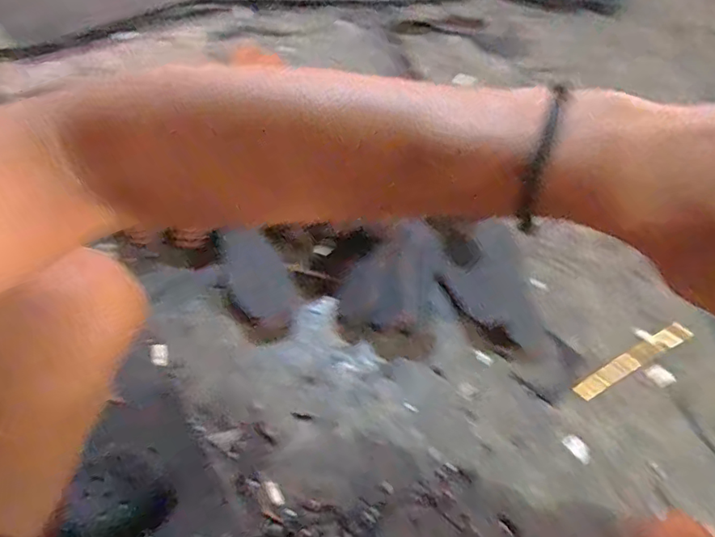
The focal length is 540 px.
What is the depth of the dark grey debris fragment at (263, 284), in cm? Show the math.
Endpoints: (234, 229), (280, 327)
Real span ≈ 16.1 cm
Span in the image = √((280 − 234)² + (327 − 229)²) = 108 px
Depth = focal length × real span / span in the image = 540 × 16.1 / 108 = 80.5 cm
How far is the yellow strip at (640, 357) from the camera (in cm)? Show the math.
Endpoints: (575, 394), (684, 327)
Real span ≈ 18.6 cm
Span in the image = √((684 − 575)² + (394 − 327)²) = 128 px
Depth = focal length × real span / span in the image = 540 × 18.6 / 128 = 78.5 cm
